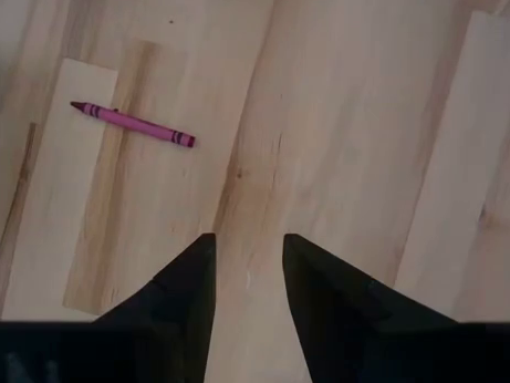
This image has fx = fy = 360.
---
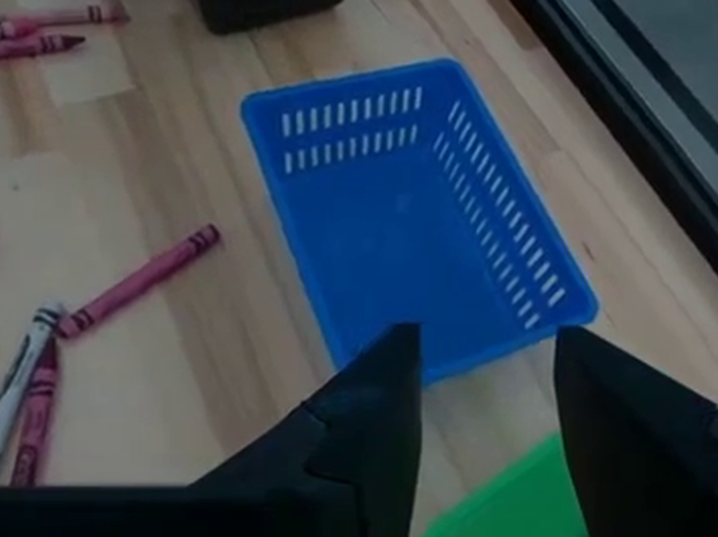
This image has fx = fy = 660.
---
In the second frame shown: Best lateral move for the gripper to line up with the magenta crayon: left.
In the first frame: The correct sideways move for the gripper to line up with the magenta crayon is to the left.
